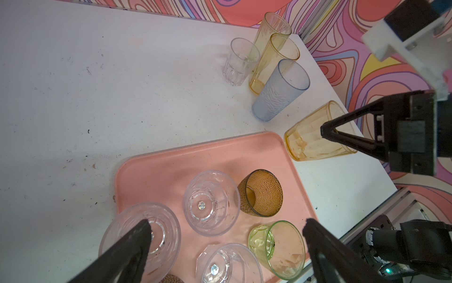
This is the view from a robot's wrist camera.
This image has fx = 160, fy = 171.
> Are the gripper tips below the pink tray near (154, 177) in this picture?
Yes.
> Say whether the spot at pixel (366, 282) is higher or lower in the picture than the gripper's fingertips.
Lower.
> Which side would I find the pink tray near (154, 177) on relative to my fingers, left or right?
Left.
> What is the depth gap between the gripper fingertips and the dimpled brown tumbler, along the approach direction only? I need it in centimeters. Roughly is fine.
Around 19 centimeters.
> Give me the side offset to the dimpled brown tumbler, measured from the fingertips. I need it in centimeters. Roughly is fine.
Right by 7 centimeters.
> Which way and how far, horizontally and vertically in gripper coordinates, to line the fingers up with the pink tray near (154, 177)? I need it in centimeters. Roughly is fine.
Left by 13 centimeters, down by 10 centimeters.
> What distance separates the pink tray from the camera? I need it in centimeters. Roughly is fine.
Around 29 centimeters.
